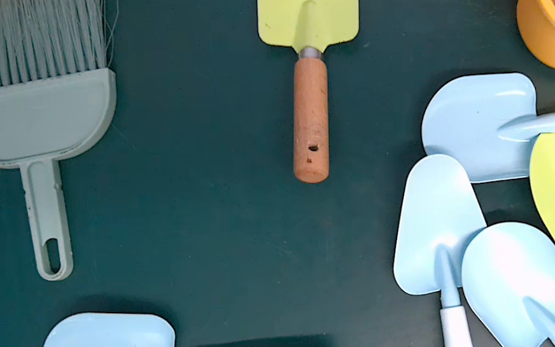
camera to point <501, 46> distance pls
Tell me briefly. The z-distance from the camera to point <501, 46> is 28.9 centimeters.
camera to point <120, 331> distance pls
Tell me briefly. The z-distance from the camera to point <120, 331> is 32.1 centimeters.
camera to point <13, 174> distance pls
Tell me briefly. The z-distance from the camera to point <13, 174> is 36.3 centimeters.
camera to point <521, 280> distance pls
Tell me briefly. The z-distance from the camera to point <521, 280> is 25.9 centimeters.
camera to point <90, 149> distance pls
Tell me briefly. The z-distance from the camera to point <90, 149> is 35.2 centimeters.
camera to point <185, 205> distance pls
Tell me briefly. The z-distance from the camera to point <185, 205> is 33.2 centimeters.
